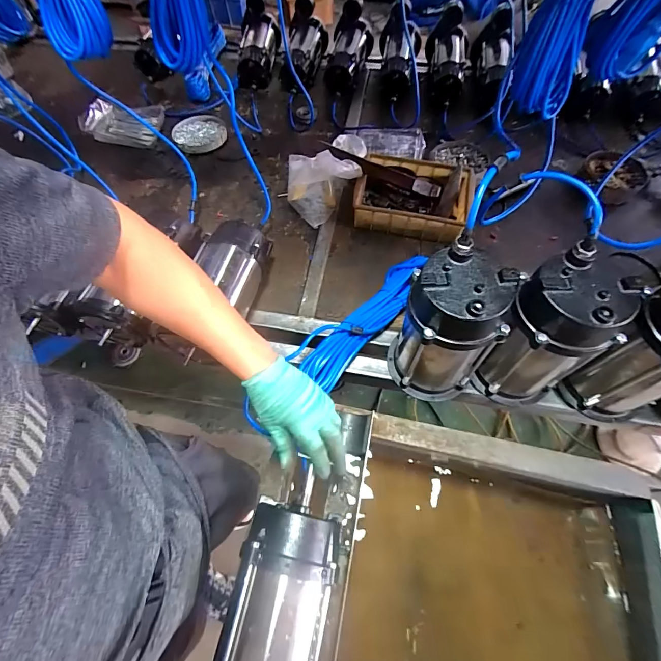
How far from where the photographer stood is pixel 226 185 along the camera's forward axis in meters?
0.869

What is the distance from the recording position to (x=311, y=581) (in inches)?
16.62

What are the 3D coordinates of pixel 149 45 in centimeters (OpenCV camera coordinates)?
(-51.2, -80.9, 98.6)

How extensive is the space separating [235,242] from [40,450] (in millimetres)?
489

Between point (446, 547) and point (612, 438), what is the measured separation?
36.57 inches

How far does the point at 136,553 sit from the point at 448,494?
560mm

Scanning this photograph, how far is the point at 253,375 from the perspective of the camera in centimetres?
47.2

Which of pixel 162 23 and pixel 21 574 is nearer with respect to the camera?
pixel 21 574

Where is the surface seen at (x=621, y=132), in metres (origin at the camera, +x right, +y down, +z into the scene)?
(0.736, -0.507, 0.934)

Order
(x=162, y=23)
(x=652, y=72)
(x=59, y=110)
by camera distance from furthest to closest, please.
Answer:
(x=59, y=110) → (x=652, y=72) → (x=162, y=23)

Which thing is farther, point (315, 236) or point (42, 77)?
point (42, 77)

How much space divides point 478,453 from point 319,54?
3.840 ft

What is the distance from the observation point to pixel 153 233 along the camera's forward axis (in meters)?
0.389

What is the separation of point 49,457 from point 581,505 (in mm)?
831

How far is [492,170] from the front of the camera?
0.414m

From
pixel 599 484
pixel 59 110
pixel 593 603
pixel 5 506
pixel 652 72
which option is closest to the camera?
pixel 5 506

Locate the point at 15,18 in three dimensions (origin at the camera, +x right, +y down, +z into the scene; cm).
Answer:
(-51.3, -50.9, 56.0)

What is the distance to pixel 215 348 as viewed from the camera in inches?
17.47

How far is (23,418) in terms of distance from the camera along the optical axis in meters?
0.216

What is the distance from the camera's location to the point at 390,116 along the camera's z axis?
1012mm

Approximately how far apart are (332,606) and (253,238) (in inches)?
22.92

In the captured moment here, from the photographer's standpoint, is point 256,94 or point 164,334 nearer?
point 164,334

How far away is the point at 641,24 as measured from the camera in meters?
0.461
